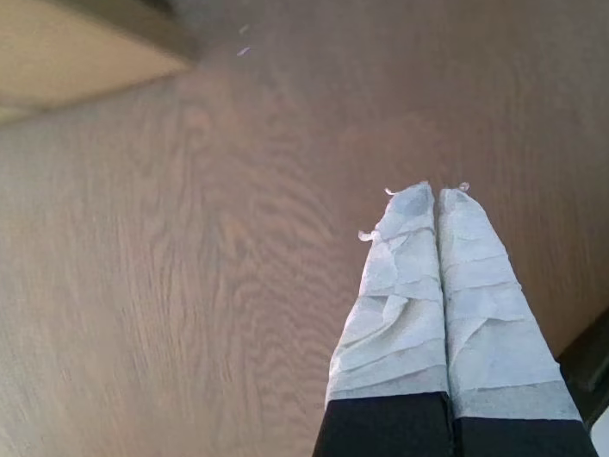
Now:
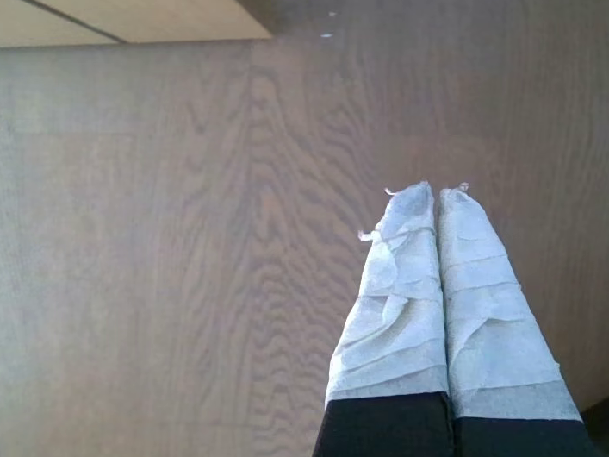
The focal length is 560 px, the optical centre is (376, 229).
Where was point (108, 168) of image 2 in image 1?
[67, 231]
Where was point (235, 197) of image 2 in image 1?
[197, 228]
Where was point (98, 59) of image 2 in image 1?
[28, 130]
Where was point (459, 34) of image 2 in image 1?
[369, 18]
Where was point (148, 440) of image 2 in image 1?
out of view
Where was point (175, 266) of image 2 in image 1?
[157, 308]
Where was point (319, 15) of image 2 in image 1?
[230, 34]
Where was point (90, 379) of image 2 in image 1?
[105, 436]
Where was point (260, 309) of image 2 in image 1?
[249, 328]
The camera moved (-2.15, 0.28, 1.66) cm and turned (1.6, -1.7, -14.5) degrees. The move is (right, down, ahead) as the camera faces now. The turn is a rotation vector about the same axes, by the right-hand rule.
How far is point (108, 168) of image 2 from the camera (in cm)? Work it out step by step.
Same point in image 1: (67, 231)
Lens distortion: small
Without the rotation = (67, 231) rotated by (-1.6, 1.7, 14.5) degrees = (96, 172)
Disparity in x = 96 - 108 = -12 px
Pixels from centre = 96 - 376 = -280 px
Depth = (focal length * move right - pixels from centre * move ahead) / disparity = (560 * (-2.15) - (-280) * 1.66) / (-12) = (-1204 - (-464.8)) / (-12) = -739.2 / (-12) = 61.6 cm
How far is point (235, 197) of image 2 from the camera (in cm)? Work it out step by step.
Same point in image 1: (197, 228)
Lens distortion: small
Without the rotation = (197, 228) rotated by (-1.6, 1.7, 14.5) degrees = (219, 201)
Disparity in x = 219 - 235 = -16 px
Pixels from centre = 219 - 376 = -157 px
Depth = (focal length * move right - pixels from centre * move ahead) / disparity = (560 * (-2.15) - (-157) * 1.66) / (-16) = (-1204 - (-260.62)) / (-16) = -943.38 / (-16) = 59.0 cm
